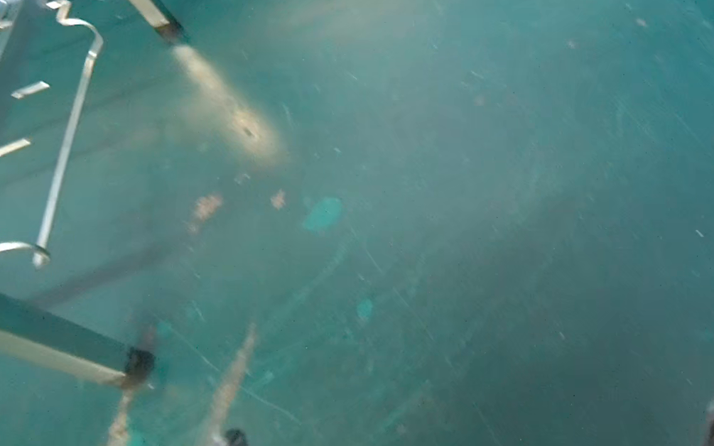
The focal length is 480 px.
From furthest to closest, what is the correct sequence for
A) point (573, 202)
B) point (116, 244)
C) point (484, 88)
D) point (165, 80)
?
point (165, 80), point (116, 244), point (484, 88), point (573, 202)

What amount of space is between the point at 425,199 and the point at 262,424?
0.110 meters

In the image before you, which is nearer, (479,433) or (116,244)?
(479,433)

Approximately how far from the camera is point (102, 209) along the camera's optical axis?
0.299m

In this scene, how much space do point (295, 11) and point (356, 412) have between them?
0.803 ft

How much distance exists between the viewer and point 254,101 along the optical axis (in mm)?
301

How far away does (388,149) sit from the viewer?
25.0 centimetres

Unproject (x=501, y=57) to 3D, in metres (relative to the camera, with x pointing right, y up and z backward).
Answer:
(0.081, 0.087, -0.253)

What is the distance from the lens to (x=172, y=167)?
0.296 m

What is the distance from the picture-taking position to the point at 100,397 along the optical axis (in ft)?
0.802

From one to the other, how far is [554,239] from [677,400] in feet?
0.237

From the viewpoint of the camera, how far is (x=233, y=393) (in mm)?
220

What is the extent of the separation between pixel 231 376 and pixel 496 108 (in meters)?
0.170

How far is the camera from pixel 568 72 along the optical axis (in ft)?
0.765

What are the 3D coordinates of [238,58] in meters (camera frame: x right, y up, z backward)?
(-0.072, 0.099, -0.324)

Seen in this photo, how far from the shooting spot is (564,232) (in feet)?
0.636

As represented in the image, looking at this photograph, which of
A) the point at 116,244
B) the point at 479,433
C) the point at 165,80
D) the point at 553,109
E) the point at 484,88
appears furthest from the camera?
the point at 165,80

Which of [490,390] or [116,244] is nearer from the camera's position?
[490,390]

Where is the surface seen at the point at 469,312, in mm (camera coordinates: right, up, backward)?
(47, -34, -194)

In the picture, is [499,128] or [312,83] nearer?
[499,128]

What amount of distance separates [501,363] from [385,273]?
6.3 cm

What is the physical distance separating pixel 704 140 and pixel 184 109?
0.291 m

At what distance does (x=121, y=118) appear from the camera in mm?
332
